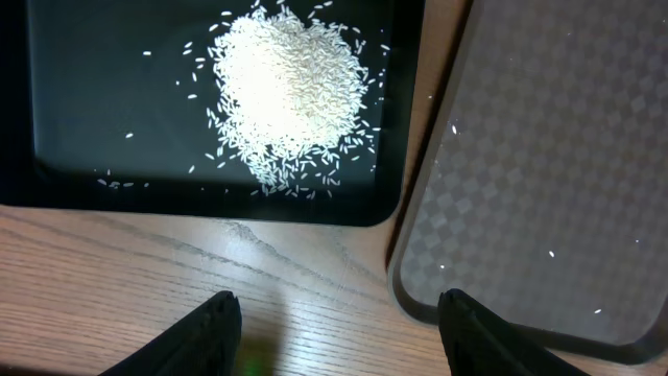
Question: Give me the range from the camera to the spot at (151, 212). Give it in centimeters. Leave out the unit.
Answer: 22.8

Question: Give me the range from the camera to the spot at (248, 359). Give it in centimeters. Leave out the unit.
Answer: 29.2

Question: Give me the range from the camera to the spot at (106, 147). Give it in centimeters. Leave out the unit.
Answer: 24.4

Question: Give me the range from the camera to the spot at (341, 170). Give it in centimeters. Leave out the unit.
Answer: 26.7

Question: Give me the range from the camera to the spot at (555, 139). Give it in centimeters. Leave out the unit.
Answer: 28.4

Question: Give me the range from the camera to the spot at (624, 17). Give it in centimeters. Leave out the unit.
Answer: 27.3

